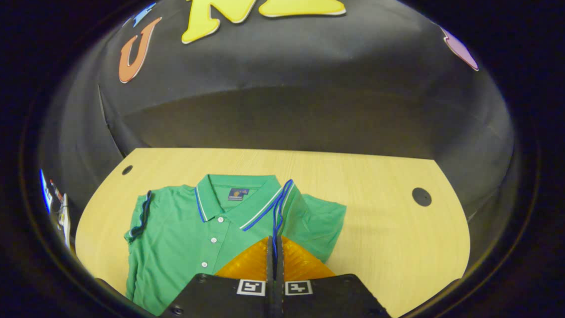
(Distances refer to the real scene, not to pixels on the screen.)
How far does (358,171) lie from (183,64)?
18.22 inches

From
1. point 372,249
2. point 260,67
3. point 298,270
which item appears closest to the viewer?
point 298,270

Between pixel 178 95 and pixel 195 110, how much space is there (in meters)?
0.07

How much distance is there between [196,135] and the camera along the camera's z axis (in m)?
0.38

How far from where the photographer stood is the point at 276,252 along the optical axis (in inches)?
4.00

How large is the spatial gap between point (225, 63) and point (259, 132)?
0.620 feet

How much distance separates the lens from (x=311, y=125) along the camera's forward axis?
31.5 cm

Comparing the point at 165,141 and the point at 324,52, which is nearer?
the point at 324,52

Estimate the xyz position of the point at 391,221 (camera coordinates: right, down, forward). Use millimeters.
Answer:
(181, 111, 197)

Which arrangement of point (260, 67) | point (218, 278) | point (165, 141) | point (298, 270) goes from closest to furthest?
point (218, 278)
point (298, 270)
point (260, 67)
point (165, 141)

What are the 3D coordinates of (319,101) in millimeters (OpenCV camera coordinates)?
(66, -118, 267)

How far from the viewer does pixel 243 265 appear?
8.0 cm

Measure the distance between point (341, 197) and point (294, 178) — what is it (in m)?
0.10

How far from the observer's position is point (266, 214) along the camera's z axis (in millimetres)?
230

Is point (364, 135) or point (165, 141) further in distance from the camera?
point (165, 141)

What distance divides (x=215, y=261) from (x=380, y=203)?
28.2 cm

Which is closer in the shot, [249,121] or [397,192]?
[397,192]

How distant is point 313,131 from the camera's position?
326 millimetres

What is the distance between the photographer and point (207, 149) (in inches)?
16.37

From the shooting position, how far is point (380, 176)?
289mm

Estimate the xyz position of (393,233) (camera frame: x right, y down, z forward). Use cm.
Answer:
(17.6, 12.7, 17.7)

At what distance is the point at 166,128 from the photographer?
37.9 cm

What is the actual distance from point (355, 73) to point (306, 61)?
8.3cm
